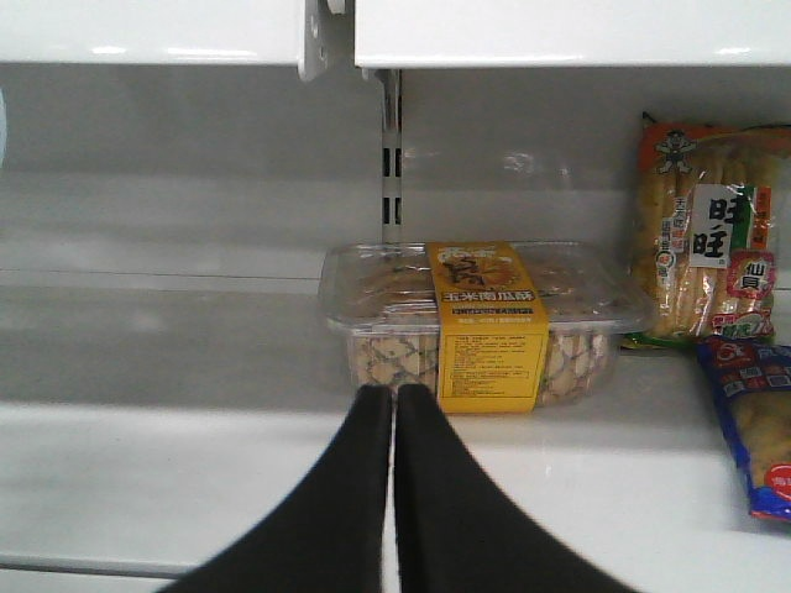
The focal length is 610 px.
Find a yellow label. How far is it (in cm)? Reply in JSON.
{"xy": [492, 315], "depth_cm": 42.6}
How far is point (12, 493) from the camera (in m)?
0.394
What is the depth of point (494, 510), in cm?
7.6
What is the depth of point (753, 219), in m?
0.522
